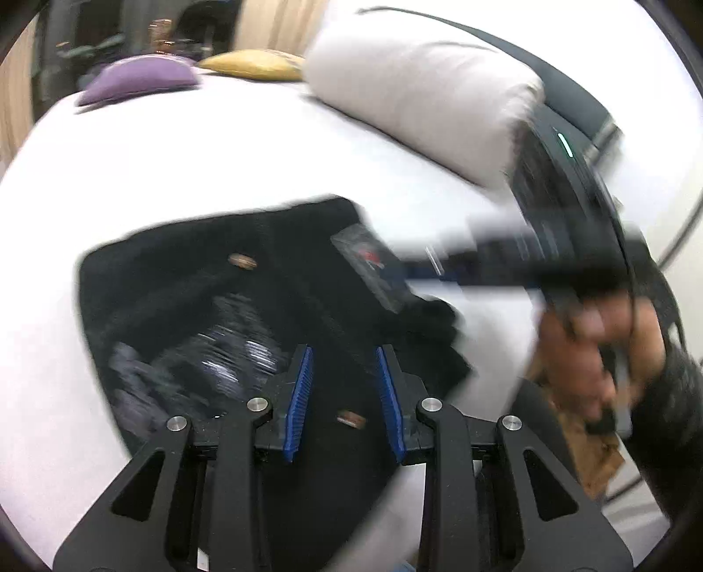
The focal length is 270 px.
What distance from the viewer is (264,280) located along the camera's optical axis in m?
0.21

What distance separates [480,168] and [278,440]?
0.65 meters

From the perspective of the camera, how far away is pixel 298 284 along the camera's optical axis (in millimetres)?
220

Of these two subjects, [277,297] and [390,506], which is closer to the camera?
[390,506]

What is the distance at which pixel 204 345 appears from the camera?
0.541 ft

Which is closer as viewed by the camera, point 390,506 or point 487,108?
point 390,506

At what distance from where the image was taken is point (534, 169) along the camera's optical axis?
106 mm

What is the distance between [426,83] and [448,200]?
10.83 inches

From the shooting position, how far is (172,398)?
0.14 metres

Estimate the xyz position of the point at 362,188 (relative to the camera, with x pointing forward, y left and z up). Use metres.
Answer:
(0.377, -0.022, 0.148)

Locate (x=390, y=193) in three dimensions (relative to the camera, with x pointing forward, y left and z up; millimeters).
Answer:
(399, -68, 149)

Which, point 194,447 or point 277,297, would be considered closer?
point 194,447

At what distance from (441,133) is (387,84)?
0.17 m

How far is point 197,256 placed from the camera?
20.4 centimetres

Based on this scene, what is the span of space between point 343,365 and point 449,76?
0.58 m

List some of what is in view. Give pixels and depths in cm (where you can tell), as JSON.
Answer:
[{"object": "purple cushion", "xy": [140, 81]}, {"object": "pants", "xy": [246, 308], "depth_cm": 19.2}, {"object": "white pillow", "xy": [418, 97], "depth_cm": 46.5}, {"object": "white bed", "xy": [219, 154]}]

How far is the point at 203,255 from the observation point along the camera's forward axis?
207 mm

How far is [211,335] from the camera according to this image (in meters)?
0.17
